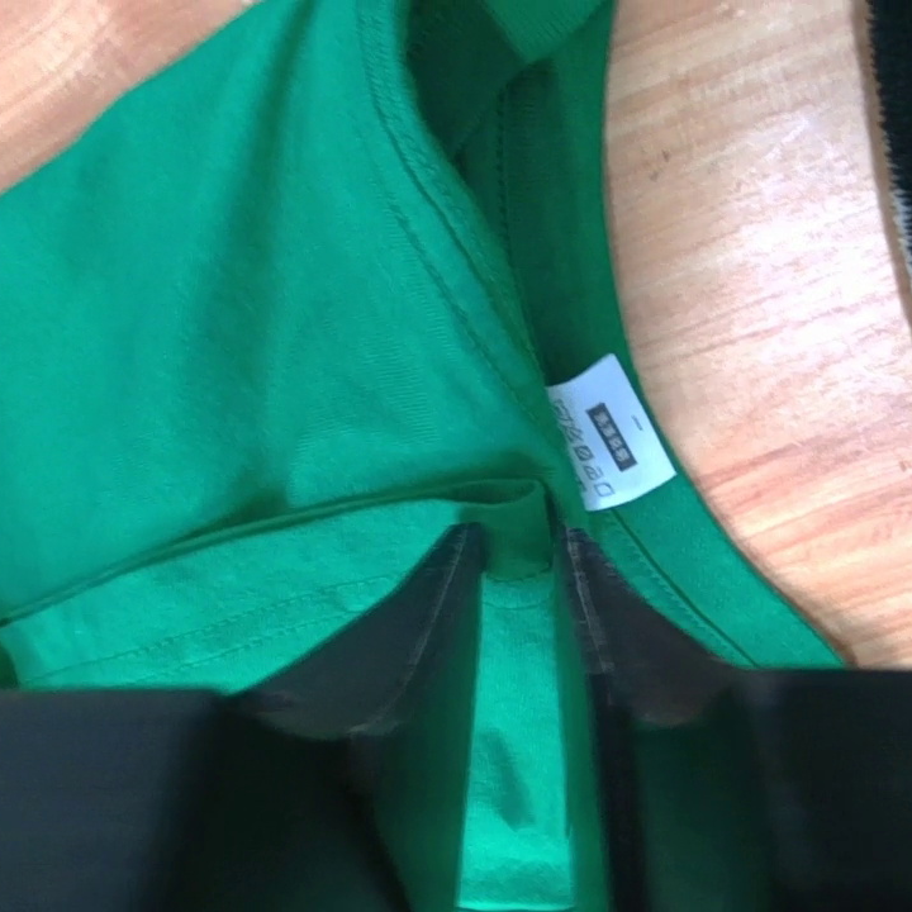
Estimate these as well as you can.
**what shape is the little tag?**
it's roughly rectangular.

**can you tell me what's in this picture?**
a dark two-fingered gripper is over a green piece of clothing with a small white tag, lying on a light wood-look surface.

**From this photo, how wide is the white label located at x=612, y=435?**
17 mm

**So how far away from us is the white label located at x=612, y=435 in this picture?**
156 mm

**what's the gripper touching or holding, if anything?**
looks like green fabric

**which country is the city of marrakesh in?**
morocco

